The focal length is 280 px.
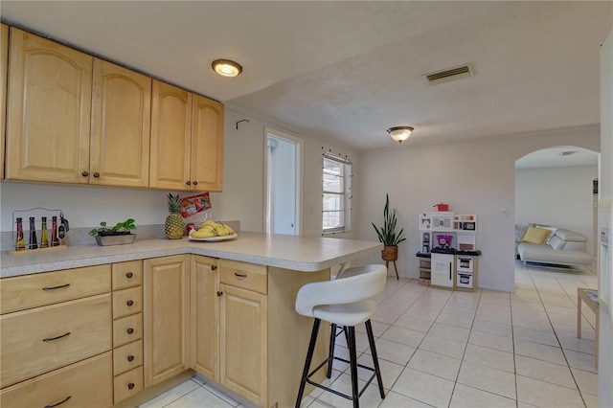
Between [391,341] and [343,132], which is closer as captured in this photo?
[391,341]

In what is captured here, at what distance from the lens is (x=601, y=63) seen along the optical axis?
1269 millimetres

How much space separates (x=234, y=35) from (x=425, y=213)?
161 inches

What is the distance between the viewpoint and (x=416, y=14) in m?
1.39

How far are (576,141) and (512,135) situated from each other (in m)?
0.70

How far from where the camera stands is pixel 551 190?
6957 mm

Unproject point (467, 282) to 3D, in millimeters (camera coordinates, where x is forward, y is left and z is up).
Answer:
(4188, -2390, -1156)

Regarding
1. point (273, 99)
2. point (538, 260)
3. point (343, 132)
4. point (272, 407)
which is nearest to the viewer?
point (272, 407)

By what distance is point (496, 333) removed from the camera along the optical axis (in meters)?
2.73

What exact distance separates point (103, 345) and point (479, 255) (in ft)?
14.9

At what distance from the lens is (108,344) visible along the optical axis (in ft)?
5.05

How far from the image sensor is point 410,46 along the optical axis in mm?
1897

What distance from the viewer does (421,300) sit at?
3.75 m

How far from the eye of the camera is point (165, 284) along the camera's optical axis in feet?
5.81

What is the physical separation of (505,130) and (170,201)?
4.30 meters

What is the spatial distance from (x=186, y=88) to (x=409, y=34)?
5.54ft

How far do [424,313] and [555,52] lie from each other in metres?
2.67

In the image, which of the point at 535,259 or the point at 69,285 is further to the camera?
the point at 535,259

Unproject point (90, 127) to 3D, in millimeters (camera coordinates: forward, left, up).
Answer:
(1759, 1344, 474)

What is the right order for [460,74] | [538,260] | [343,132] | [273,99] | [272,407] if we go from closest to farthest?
[272,407] → [460,74] → [273,99] → [343,132] → [538,260]

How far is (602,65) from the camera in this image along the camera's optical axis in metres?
1.24

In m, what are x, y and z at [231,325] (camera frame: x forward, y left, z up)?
(1.65, 0.44, -0.71)

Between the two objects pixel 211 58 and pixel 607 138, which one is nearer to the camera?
pixel 607 138
